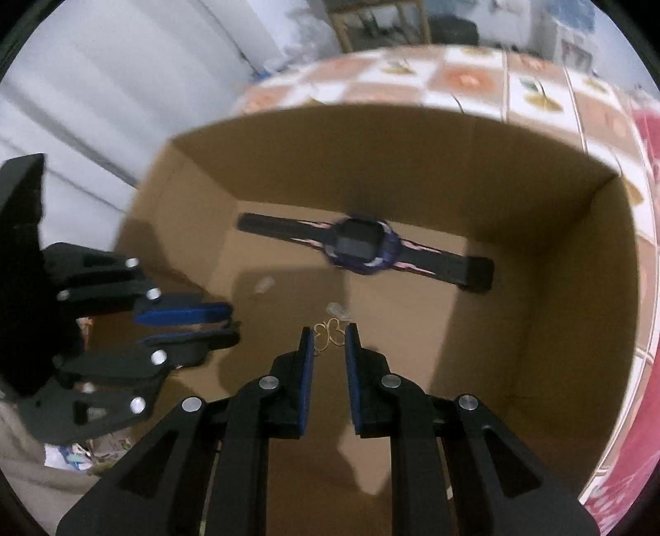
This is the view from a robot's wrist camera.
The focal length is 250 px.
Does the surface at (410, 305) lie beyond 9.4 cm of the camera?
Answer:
Yes.
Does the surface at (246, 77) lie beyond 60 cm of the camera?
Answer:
Yes.
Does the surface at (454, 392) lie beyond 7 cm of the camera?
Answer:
Yes.
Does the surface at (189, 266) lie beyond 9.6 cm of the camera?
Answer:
Yes.
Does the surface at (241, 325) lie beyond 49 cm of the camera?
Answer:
No.
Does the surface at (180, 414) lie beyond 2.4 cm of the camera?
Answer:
Yes.
